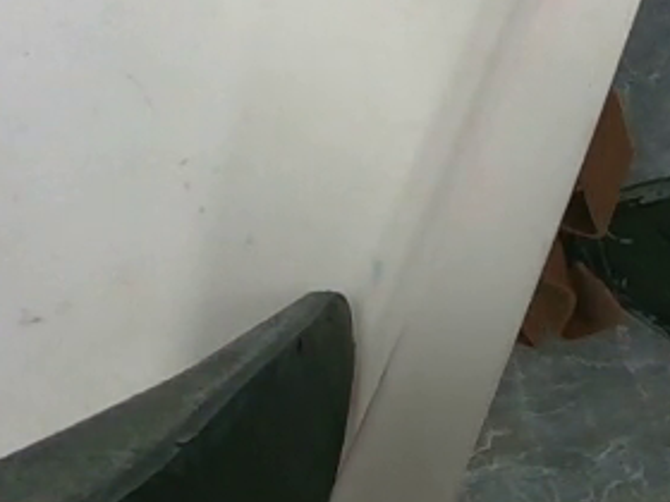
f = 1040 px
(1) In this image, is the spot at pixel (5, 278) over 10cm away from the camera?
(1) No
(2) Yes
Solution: 2
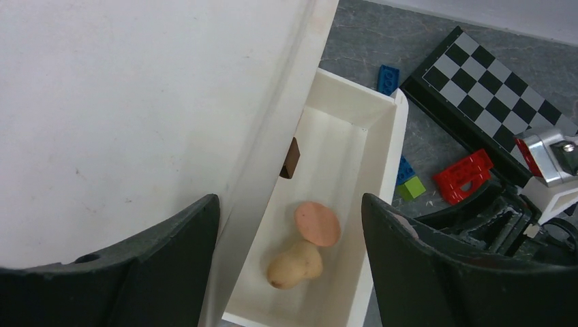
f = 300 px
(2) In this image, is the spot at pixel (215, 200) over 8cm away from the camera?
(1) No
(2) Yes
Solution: 2
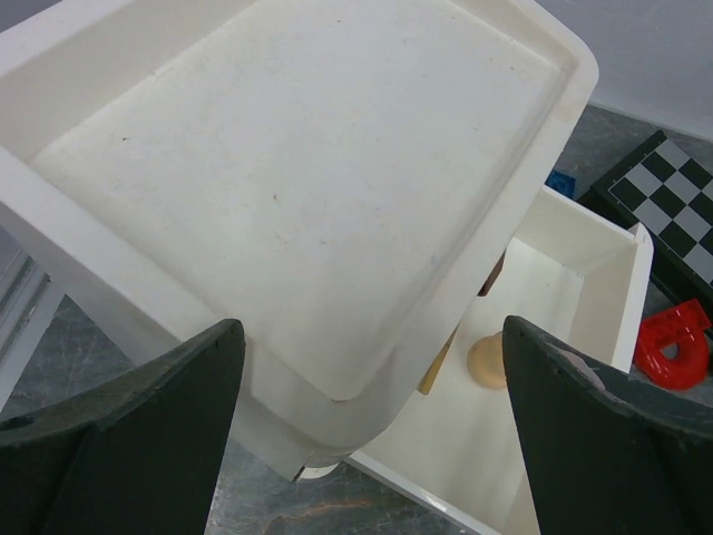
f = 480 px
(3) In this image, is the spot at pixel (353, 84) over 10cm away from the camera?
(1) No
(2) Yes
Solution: 2
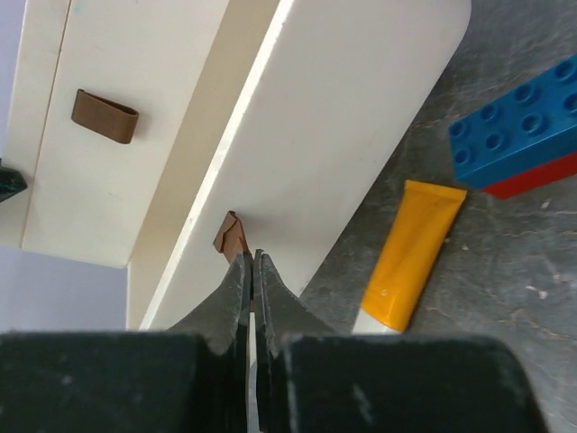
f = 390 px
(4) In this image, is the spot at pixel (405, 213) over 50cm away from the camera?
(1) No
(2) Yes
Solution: 1
